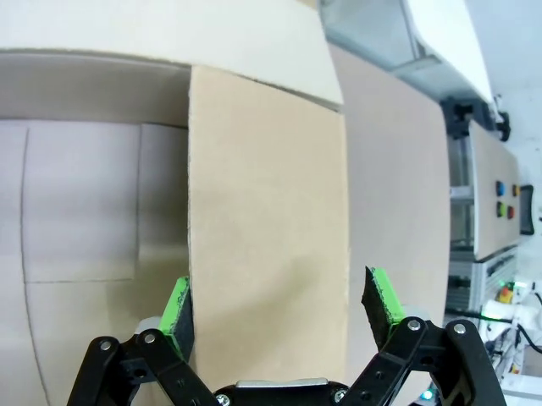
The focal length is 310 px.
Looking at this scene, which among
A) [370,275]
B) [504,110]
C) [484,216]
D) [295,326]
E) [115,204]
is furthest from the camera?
[504,110]

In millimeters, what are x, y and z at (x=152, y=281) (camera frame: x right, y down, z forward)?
(-94, 56, 227)

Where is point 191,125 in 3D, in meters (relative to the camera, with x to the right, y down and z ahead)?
(-0.038, -0.041, 0.141)

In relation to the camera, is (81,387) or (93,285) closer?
(81,387)

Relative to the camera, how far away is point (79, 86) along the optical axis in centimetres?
14.5

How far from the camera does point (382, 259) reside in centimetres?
39.3

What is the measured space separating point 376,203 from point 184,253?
257 millimetres

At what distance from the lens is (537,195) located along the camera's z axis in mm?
1939

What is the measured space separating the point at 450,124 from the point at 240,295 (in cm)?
287.6

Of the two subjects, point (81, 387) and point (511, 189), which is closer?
point (81, 387)

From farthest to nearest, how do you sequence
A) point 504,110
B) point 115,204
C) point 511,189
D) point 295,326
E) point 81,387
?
point 504,110, point 511,189, point 115,204, point 295,326, point 81,387

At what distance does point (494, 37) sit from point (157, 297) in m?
2.340

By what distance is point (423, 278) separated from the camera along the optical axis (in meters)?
0.463

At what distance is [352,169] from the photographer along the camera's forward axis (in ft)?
1.193

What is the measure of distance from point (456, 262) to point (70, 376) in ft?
4.748

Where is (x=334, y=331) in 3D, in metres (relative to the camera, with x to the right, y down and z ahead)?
(0.042, 0.081, 0.193)

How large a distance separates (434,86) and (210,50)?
2.661 metres

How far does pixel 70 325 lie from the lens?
0.614 feet

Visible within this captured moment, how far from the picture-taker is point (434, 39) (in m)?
0.573

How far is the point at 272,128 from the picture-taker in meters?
0.168

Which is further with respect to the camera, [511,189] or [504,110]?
[504,110]

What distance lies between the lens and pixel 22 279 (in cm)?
16.8

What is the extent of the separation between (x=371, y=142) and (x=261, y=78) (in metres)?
0.260
